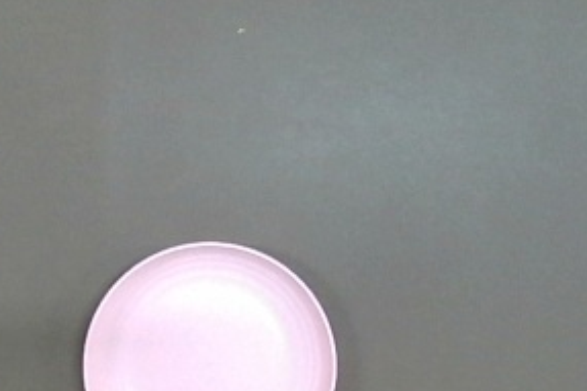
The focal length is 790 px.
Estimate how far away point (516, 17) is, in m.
0.618
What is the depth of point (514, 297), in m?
0.638
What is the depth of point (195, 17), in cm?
61.5
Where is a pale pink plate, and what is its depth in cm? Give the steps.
Position in the image: (207, 365)
Endpoints: (82, 367), (338, 367)
Size in the image = 338 - 82 = 256 px
True size ≈ 20.1 cm
Distance = focal length × true size / size in the image = 790 × 20.1 / 256 = 62.0 cm
